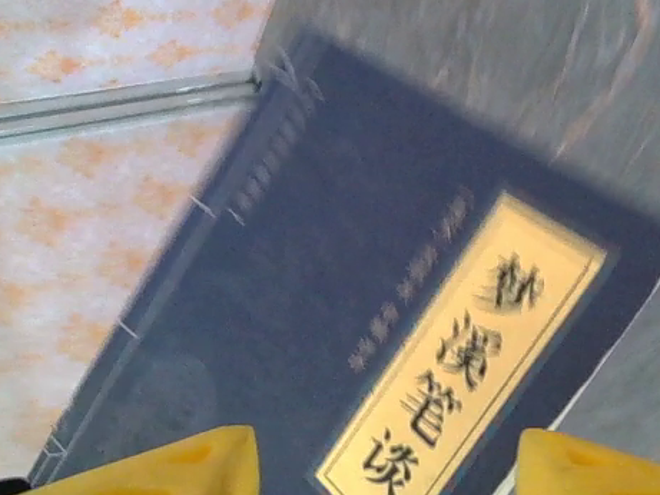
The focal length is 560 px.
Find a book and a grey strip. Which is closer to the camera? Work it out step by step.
Book: at (387, 291), depth ≈ 15.3 cm
Grey strip: at (17, 120), depth ≈ 62.7 cm
Compare the depths: 15.3 < 62.7
Closer to the camera: book
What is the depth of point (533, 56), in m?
0.34
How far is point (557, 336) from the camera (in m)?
0.13
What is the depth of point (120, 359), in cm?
18.5
